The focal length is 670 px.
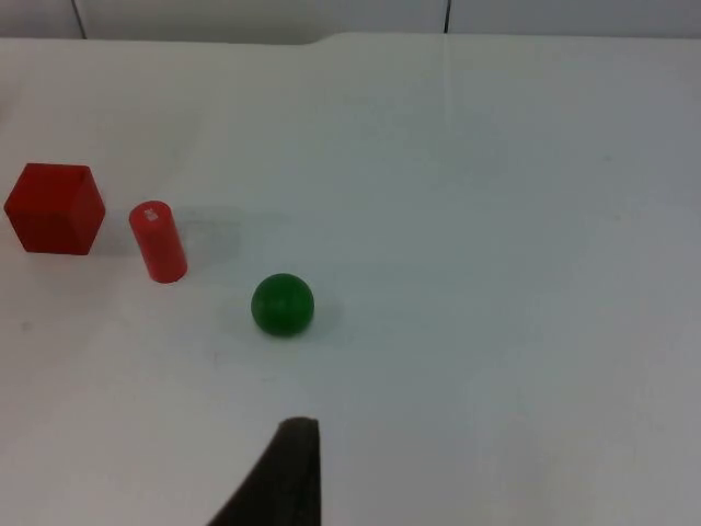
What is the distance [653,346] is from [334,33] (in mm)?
478

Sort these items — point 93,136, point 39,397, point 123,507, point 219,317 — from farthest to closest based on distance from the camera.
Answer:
point 93,136 → point 219,317 → point 39,397 → point 123,507

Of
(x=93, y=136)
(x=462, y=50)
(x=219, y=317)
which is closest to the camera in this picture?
(x=219, y=317)

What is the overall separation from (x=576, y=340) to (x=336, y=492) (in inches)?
7.90

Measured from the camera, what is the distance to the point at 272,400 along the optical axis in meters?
0.439

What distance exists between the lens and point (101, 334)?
1.548ft

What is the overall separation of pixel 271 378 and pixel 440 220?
0.650 ft

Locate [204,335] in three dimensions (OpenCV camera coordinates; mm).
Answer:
(-102, 38, 472)

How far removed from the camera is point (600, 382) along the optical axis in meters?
0.449

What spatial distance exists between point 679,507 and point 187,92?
0.542 m

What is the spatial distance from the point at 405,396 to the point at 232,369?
0.118 meters

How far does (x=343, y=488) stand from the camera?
400mm

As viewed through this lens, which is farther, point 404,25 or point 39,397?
point 404,25

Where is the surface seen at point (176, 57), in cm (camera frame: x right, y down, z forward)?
(-17.8, -23.3, 69.6)

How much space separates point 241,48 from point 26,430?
1.483 ft

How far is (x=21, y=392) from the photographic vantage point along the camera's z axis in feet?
1.448

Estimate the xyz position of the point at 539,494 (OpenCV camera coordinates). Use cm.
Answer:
(11.3, 12.6, 39.8)

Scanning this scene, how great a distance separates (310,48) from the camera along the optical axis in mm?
712

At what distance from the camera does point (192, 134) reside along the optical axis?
2.023 feet

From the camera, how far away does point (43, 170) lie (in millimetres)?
508

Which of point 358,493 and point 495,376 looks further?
point 495,376

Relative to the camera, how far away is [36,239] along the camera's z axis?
508mm

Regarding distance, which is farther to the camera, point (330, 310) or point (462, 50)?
point (462, 50)
